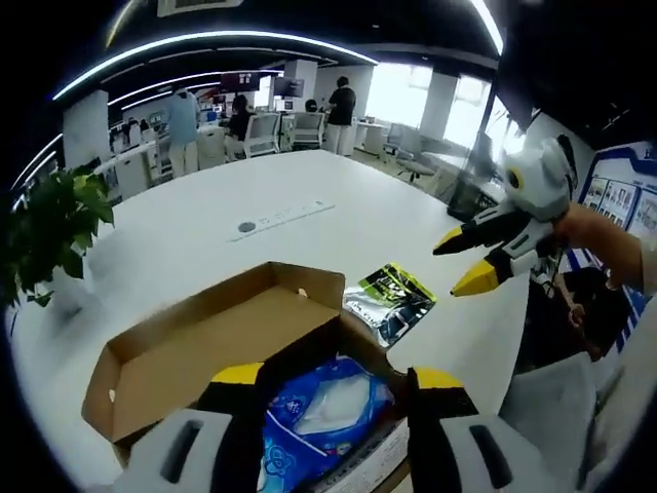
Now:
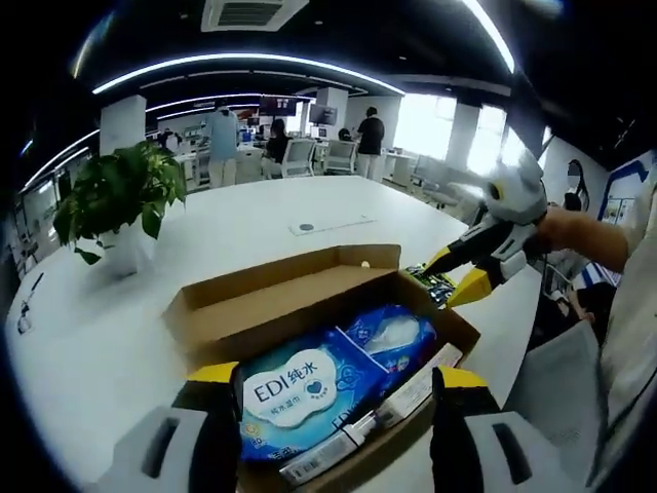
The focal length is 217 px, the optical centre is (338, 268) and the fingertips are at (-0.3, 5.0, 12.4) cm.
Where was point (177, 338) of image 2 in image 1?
[97, 428]
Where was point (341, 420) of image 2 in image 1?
out of view
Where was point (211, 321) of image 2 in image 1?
[133, 394]
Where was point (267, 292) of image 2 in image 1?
[197, 331]
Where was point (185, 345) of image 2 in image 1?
[107, 437]
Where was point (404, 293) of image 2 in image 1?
[352, 344]
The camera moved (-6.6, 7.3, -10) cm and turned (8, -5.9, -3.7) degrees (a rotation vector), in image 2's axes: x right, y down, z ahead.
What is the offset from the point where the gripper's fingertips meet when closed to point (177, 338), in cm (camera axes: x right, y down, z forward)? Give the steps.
In image 1: (97, 428)
Lens distortion: too large to triangulate
Estimated depth ≈ 15.5 cm
Right of the camera ≈ -15.3 cm
Down from the camera ≈ 6.6 cm
From the fingertips = (right, down, depth) - fingertips = (-15.3, 6.6, 15.5) - (-0.3, 5.0, 12.4) = (-15.0, 1.6, 3.1) cm
Between the fingers? no
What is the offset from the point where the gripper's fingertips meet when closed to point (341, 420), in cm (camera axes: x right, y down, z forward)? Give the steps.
In image 1: out of view, so can't triangulate
Estimated depth ≈ 17.5 cm
Right of the camera ≈ 0.2 cm
Down from the camera ≈ 14.9 cm
From the fingertips = (right, down, depth) - fingertips = (0.2, 14.9, 17.5) - (-0.3, 5.0, 12.4) = (0.5, 9.9, 5.1) cm
Between the fingers? no
